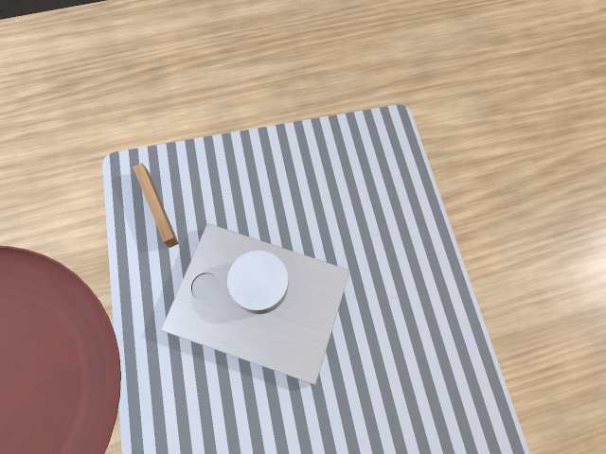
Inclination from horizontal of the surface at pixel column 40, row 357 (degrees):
0 deg
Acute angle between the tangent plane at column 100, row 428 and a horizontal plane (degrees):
30 deg
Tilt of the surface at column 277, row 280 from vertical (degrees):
90 deg
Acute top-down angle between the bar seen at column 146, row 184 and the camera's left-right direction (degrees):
64 deg
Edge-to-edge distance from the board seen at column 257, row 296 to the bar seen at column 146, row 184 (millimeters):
21 mm
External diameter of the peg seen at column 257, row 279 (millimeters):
47 mm
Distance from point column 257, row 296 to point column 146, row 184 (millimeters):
146 mm
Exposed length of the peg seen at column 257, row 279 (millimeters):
24 mm
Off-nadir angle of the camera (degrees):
19 deg
